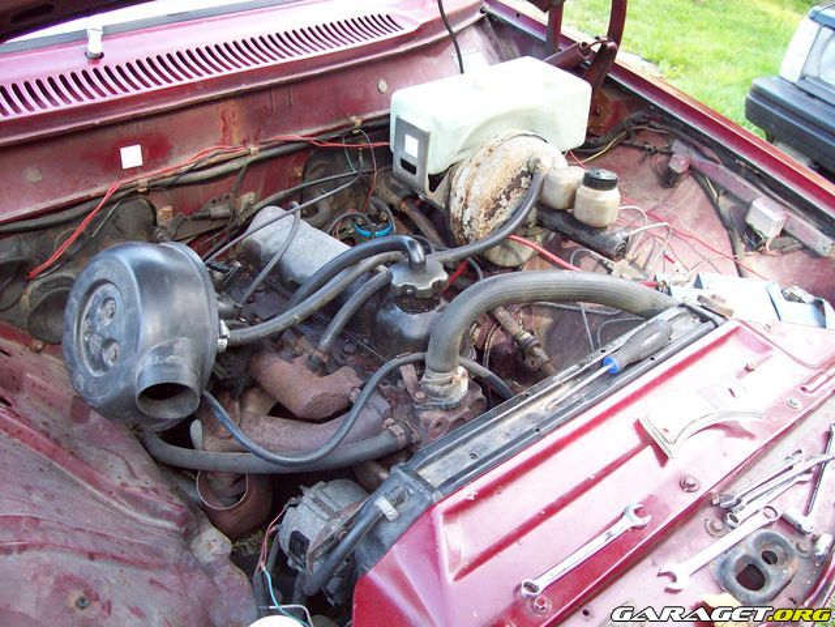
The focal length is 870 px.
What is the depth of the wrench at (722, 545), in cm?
81.5
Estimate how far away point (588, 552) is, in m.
0.820
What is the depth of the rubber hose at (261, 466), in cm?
103.0
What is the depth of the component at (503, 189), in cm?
138.4
